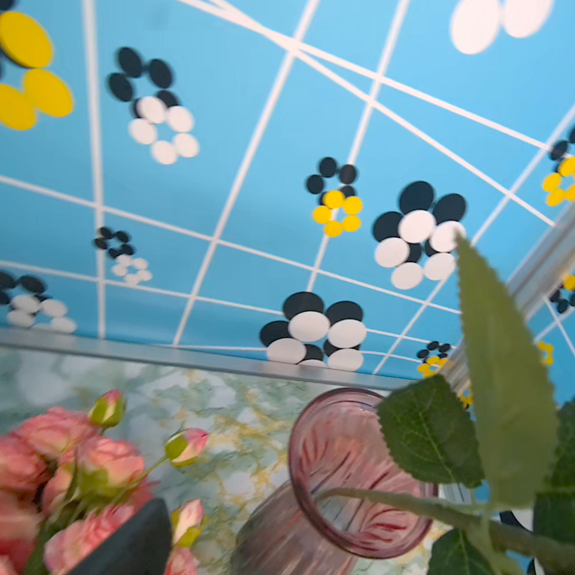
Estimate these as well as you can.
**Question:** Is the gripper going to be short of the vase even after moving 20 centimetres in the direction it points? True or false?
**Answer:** false

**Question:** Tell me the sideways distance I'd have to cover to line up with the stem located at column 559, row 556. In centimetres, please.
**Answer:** Something like 3.9 centimetres to the right.

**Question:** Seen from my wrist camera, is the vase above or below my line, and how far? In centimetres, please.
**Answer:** That's 16.1 centimetres down, gripper frame.

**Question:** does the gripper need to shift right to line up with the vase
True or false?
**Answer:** false

